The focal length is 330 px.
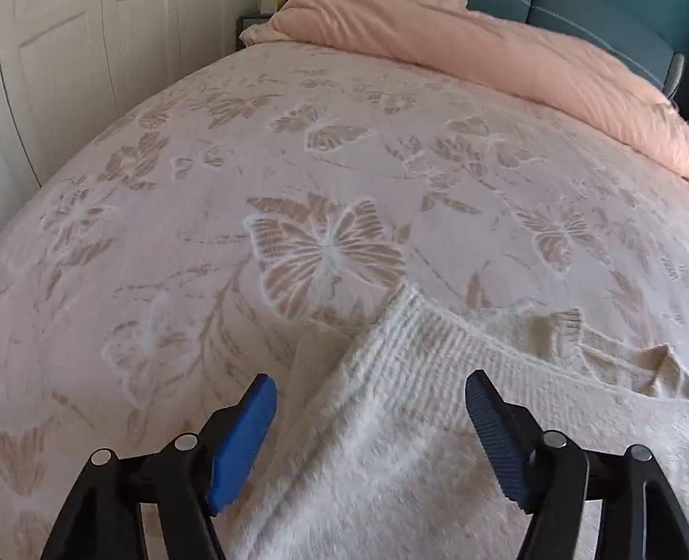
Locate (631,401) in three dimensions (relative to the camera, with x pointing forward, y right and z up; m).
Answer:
(0.154, 0.206, -0.087)

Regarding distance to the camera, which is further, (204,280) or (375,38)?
(375,38)

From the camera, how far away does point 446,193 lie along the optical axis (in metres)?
0.315

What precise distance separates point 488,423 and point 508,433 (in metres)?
0.014

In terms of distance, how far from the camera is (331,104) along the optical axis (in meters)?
0.422

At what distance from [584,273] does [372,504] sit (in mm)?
301

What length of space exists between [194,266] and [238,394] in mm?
104

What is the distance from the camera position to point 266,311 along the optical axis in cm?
21.0

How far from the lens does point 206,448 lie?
0.071 metres

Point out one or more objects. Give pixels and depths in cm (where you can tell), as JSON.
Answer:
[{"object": "pink butterfly-patterned bedspread", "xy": [328, 168], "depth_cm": 31.7}, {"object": "teal headboard", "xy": [581, 3]}, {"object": "small cream knitted sweater", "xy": [422, 453], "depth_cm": 13.8}, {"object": "peach duvet", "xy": [502, 52], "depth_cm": 57.9}]

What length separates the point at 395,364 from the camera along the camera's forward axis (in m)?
0.161

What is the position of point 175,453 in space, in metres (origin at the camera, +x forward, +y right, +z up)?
(0.067, -0.044, -0.044)

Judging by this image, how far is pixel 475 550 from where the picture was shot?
107 millimetres

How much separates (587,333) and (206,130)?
45.7 cm

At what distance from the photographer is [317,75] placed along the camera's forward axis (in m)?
0.504

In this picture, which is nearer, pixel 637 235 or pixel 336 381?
pixel 336 381

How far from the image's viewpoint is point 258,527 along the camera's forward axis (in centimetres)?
10.2

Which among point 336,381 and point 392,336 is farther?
point 392,336
